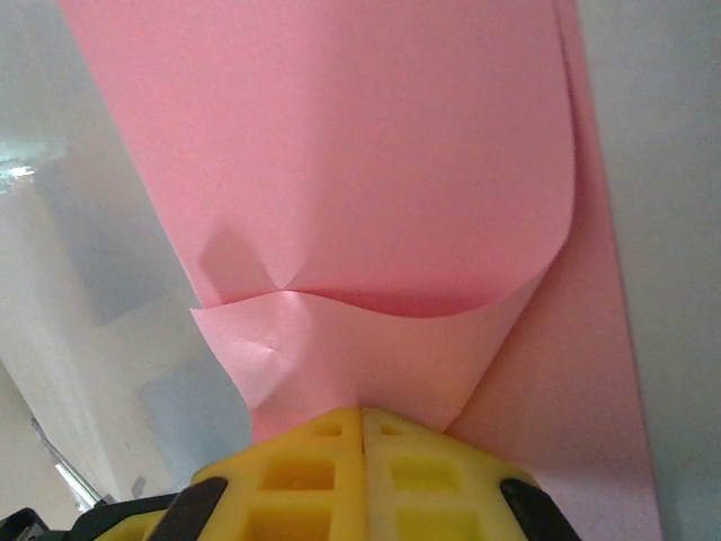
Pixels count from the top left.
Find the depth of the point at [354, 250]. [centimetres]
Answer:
7.6
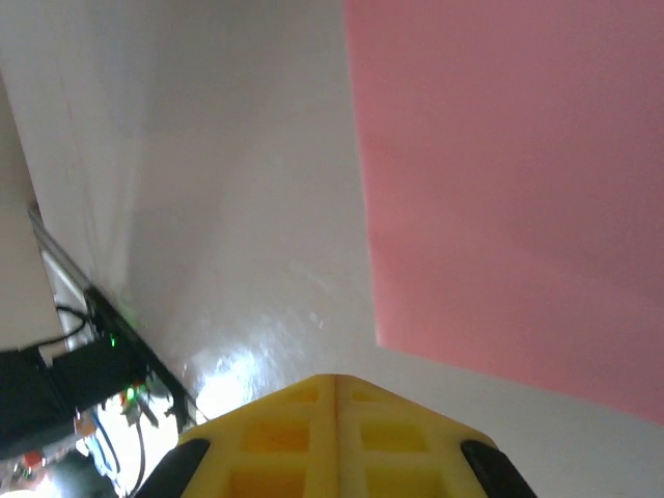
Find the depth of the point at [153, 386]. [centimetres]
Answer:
39.1
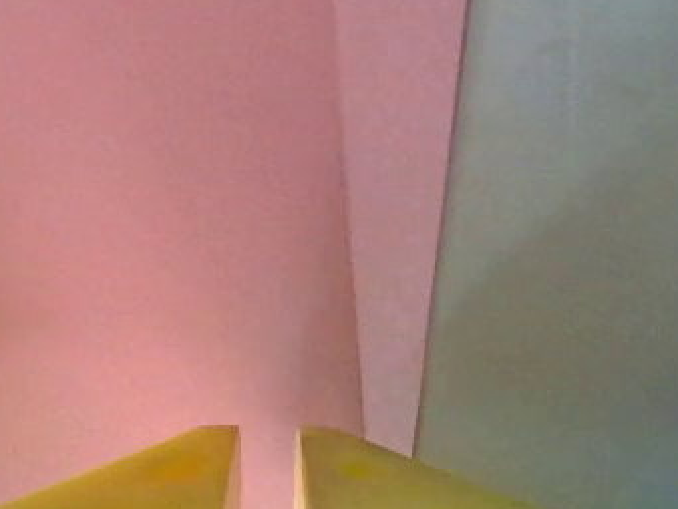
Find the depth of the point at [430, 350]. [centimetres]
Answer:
8.2
